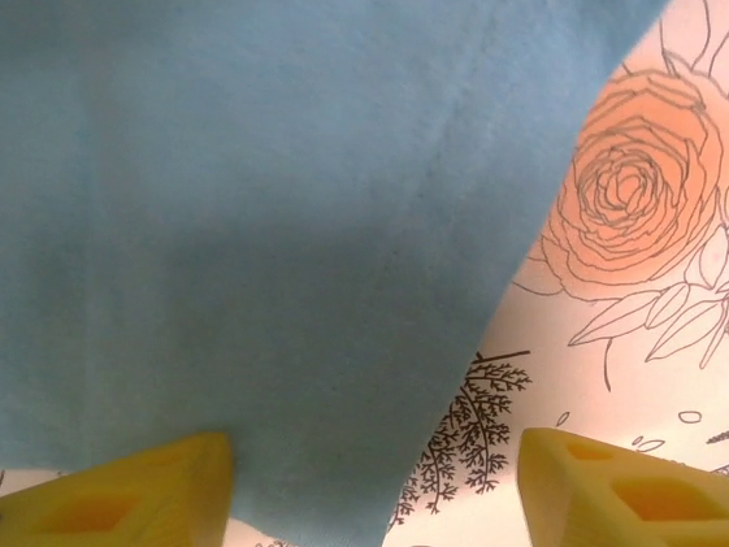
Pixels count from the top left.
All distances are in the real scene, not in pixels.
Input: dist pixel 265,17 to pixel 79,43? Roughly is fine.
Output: 3 cm
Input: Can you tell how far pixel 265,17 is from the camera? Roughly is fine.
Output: 7 cm
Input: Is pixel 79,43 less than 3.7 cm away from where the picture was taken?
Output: no
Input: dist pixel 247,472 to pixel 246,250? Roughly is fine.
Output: 5 cm
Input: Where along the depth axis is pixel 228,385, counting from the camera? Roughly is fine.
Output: 9 cm
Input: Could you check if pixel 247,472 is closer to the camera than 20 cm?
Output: yes
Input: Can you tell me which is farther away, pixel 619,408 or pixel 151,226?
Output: pixel 619,408
